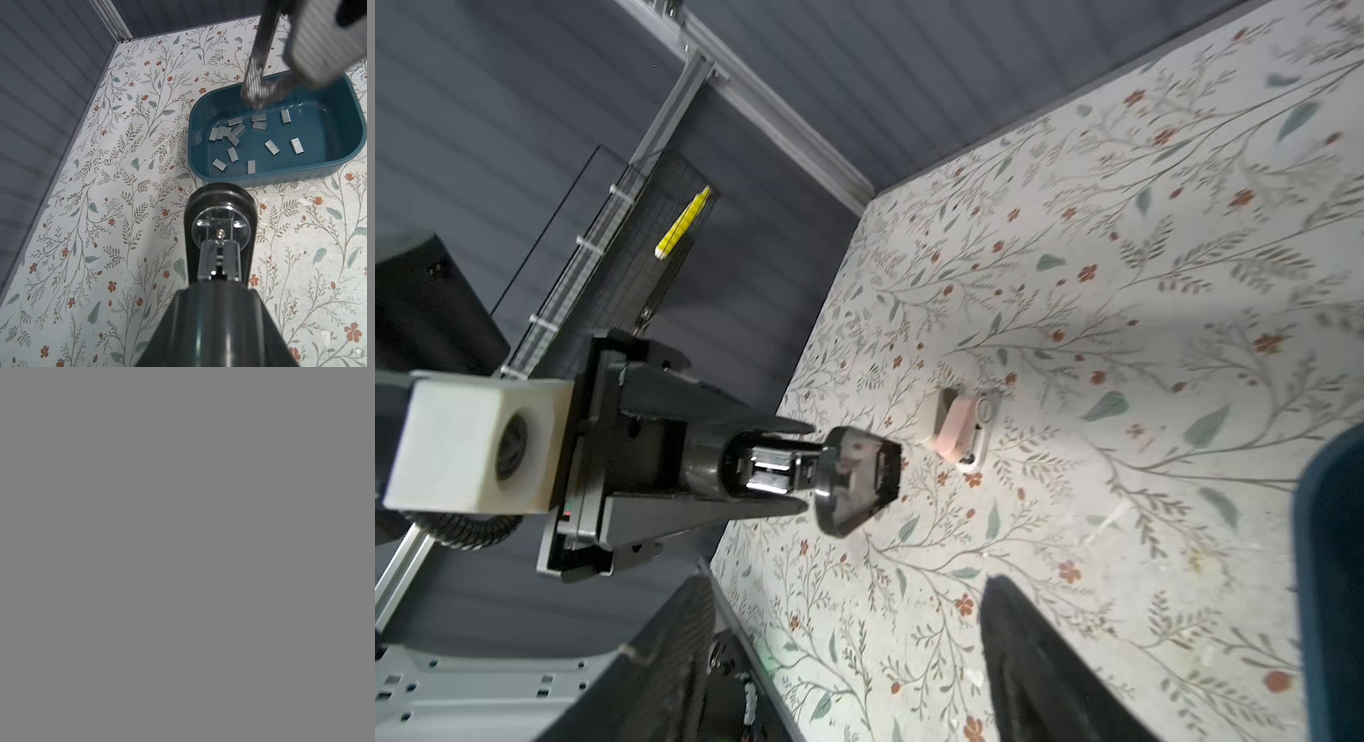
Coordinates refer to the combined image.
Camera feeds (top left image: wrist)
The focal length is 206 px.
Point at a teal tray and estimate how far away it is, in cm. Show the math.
Location: (270, 178)
Edges: (187, 140), (366, 123)
Size in the image = sqrt((366 - 187)**2 + (140 - 123)**2) = 180 px
Real size ~ 24.7 cm
Distance = focal length * real size / size in the image = 206 * 24.7 / 180 = 28.3 cm
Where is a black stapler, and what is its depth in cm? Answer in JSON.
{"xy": [219, 254], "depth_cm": 7.9}
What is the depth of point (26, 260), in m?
0.42
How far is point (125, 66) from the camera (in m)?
0.58
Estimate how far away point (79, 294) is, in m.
0.36
